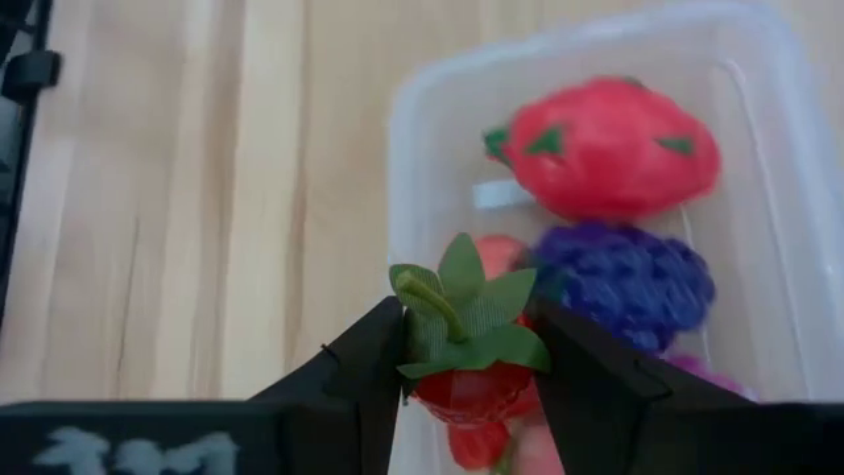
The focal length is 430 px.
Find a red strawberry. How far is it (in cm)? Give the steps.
Location: (479, 443)
Edges: (451, 448), (507, 445)
Apparent size = √((507 - 451)² + (448 - 445)²) = 56 px
Actual size ≈ 1.8 cm
Distance from the camera = focal length × actual size / apparent size = 430 × 1.8 / 56 = 13.8 cm
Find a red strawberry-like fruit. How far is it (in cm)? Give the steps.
Location: (611, 153)
Edges: (580, 84), (626, 221)
Apparent size = √((626 - 580)² + (221 - 84)²) = 145 px
Actual size ≈ 4.7 cm
Distance from the camera = focal length × actual size / apparent size = 430 × 4.7 / 145 = 13.9 cm
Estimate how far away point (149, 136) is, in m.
0.266
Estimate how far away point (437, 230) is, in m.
0.193
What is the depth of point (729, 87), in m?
0.165
